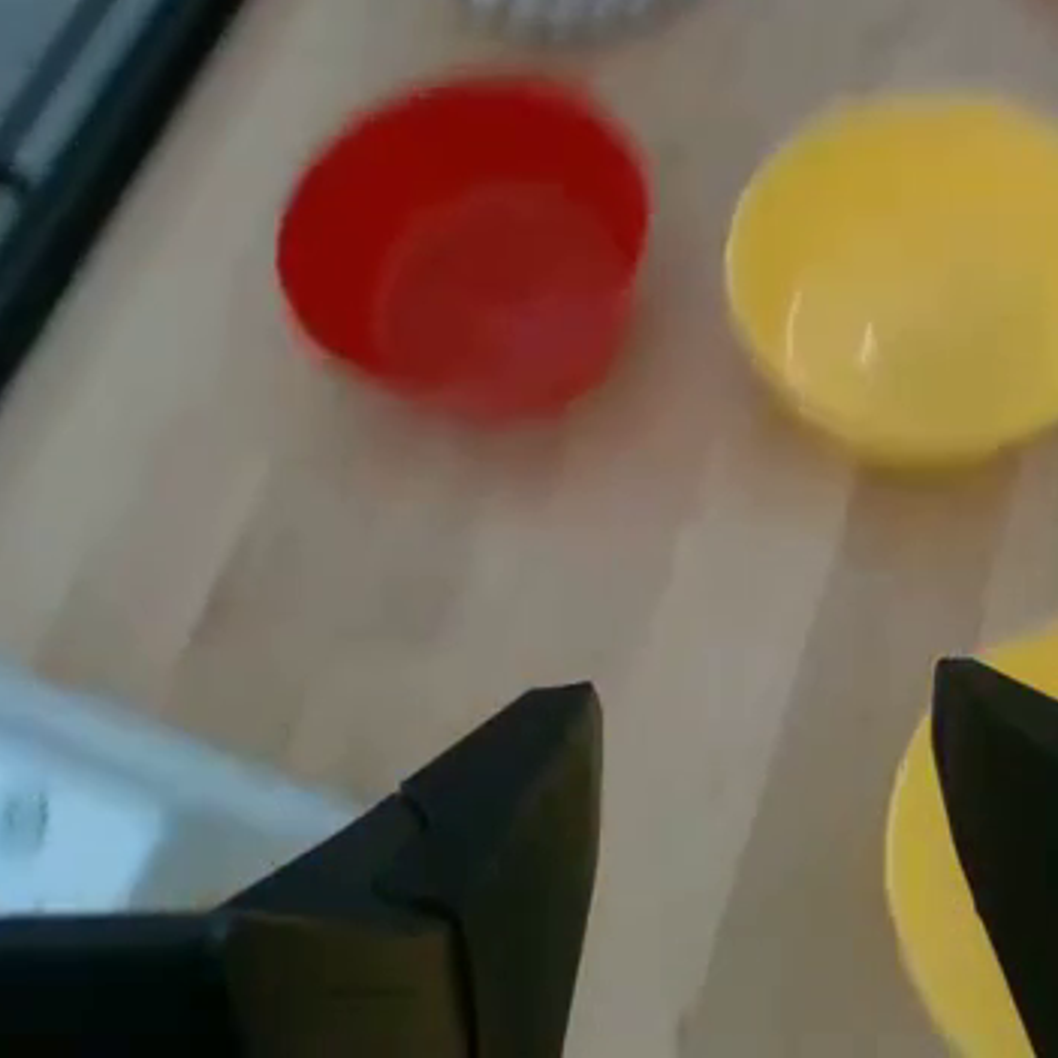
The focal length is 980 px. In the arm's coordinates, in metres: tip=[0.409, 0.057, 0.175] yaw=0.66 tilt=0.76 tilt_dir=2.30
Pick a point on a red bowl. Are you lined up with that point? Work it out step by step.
Red bowl: at (462, 230)
Spot straight below the gripper: (752, 848)
Gap right in the image ≈ -0.098 m
Gap up in the image ≈ 0.215 m
Image right, in the arm's axes = (cos(yaw), sin(yaw)) = (cos(0.66), sin(0.66)) = (0.790, 0.613)
Image up, in the arm's axes = (-sin(yaw), cos(yaw)) = (-0.613, 0.790)
Move = gap right × image right + gap up × image up = -0.098 × (0.790, 0.613) + 0.215 × (-0.613, 0.790) = (-0.209, 0.110) m
Target = tip + move = (0.409, 0.057) + (-0.209, 0.110) = (0.200, 0.167) m
Distance to move = √((-0.209)² + 0.110²) = 0.236 m
Lined up (within 0.02 m)? 0.236 ≥ 0.02, so no
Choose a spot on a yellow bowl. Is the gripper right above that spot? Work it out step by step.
Yellow bowl: at (938, 242)
Spot straight below the gripper: (752, 848)
Gap right in the image ≈ 0.071 m
Gap up in the image ≈ 0.194 m
Image right, in the arm's axes = (cos(yaw), sin(yaw)) = (cos(0.66), sin(0.66)) = (0.790, 0.613)
Image up, in the arm's axes = (-sin(yaw), cos(yaw)) = (-0.613, 0.790)
Move = gap right × image right + gap up × image up = 0.071 × (0.790, 0.613) + 0.194 × (-0.613, 0.790) = (-0.063, 0.197) m
Target = tip + move = (0.409, 0.057) + (-0.063, 0.197) = (0.346, 0.254) m
Distance to move = √((-0.063)² + 0.197²) = 0.207 m
Lined up (within 0.02 m)? 0.207 ≥ 0.02, so no
